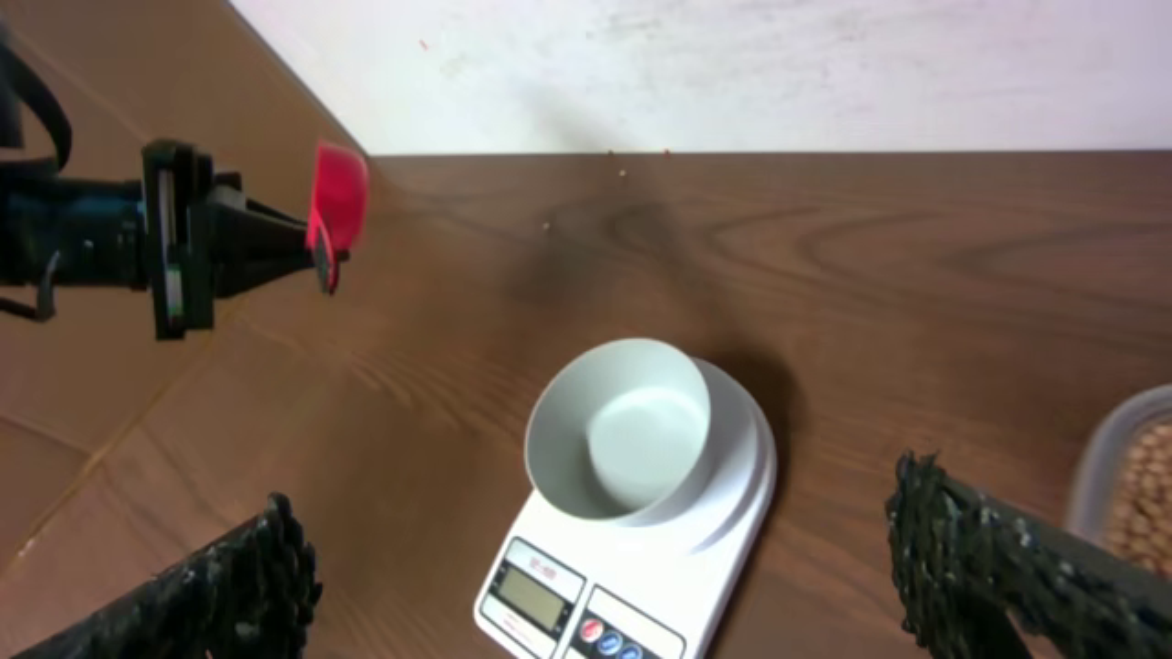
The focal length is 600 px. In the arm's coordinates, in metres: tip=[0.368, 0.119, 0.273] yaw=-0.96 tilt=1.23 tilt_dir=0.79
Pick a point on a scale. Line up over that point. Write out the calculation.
Scale: at (596, 592)
Where the gripper would land: below the image
Error right in the image ~ -0.113 m
Error up in the image ~ 0.089 m
Image right, in the arm's axes = (cos(yaw), sin(yaw)) = (cos(-0.96), sin(-0.96)) = (0.574, -0.819)
Image up, in the arm's axes = (-sin(yaw), cos(yaw)) = (0.819, 0.574)
Move = error right * image right + error up * image up = -0.113 * (0.574, -0.819) + 0.089 * (0.819, 0.574) = (0.008, 0.144) m
New position = tip + move = (0.368, 0.119) + (0.008, 0.144) = (0.376, 0.263) m
Length of the move = sqrt(0.008**2 + 0.144**2) = 0.144 m
Lined up to begin with (within 0.02 m)? 0.144 >= 0.02, so no
